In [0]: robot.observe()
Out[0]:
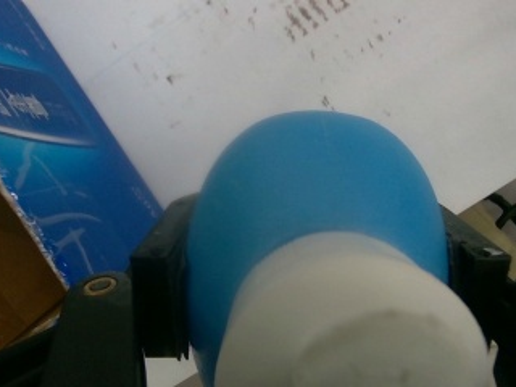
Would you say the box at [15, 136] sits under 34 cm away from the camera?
Yes
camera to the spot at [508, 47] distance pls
31.5 cm
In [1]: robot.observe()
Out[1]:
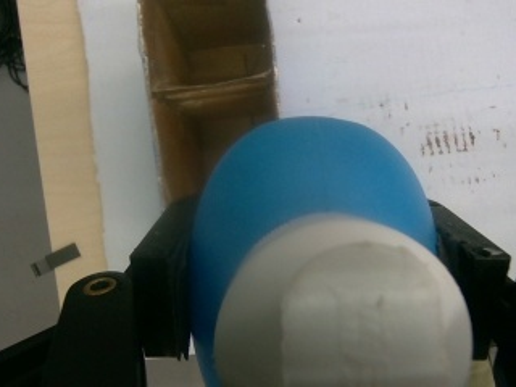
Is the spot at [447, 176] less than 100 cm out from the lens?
Yes
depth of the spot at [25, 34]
47.6 cm
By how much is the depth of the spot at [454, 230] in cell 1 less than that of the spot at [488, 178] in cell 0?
24.9 cm
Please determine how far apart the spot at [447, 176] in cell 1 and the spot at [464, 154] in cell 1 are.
3.7 cm
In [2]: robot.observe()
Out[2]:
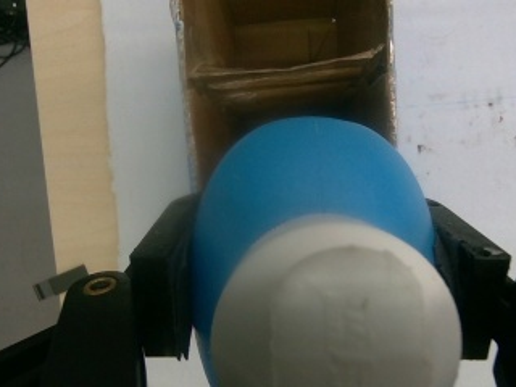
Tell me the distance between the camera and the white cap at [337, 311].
5.2 cm
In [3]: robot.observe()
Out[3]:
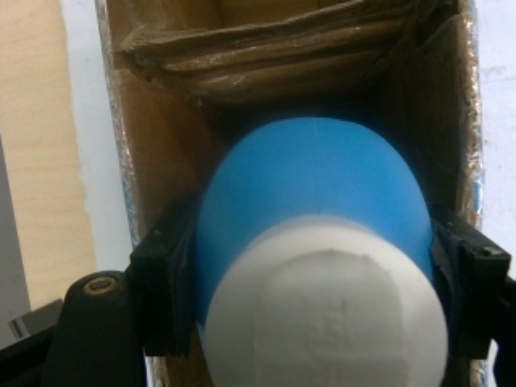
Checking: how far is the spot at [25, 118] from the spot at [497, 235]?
40.3 cm
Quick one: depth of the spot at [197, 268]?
8.3 cm
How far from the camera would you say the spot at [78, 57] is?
29.3 cm
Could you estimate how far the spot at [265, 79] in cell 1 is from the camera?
28.9 cm
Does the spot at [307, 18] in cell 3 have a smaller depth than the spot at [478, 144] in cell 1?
Yes
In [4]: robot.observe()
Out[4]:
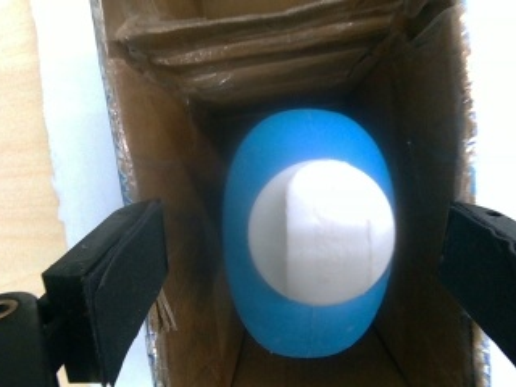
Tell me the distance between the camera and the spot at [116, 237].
7.4 cm
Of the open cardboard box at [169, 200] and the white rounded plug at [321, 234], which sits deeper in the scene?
The open cardboard box
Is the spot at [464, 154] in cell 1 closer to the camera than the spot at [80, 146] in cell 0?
No
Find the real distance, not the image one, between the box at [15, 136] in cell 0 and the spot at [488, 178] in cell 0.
38.7 cm
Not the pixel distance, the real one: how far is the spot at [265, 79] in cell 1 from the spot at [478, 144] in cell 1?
31.9 cm
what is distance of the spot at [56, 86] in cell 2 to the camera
38.1 cm
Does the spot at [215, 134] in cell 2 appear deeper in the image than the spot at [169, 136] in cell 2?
No
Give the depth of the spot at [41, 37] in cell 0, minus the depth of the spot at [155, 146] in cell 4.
17.9 cm
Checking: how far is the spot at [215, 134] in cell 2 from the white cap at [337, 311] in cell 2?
17.9 cm
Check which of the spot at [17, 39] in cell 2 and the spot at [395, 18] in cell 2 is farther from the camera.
The spot at [17, 39] in cell 2
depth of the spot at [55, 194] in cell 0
20.3 cm
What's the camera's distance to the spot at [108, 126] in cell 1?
46.0 cm
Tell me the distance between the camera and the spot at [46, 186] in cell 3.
32.0 cm
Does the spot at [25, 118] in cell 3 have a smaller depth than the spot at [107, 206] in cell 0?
No
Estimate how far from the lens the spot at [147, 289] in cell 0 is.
7.5 cm
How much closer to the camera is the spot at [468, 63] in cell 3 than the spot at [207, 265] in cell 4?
7.6 cm
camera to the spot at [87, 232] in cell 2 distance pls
38.6 cm
